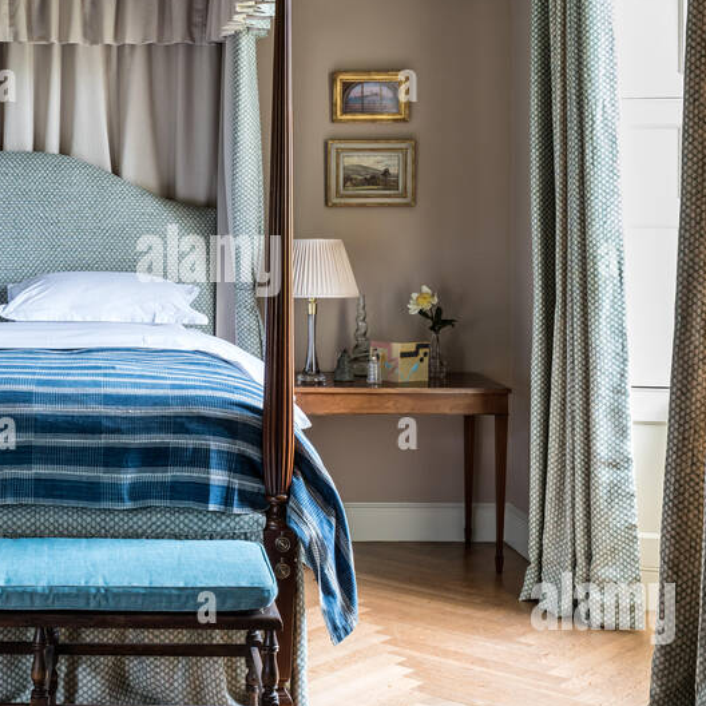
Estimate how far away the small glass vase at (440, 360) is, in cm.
501.6
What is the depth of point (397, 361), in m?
4.92
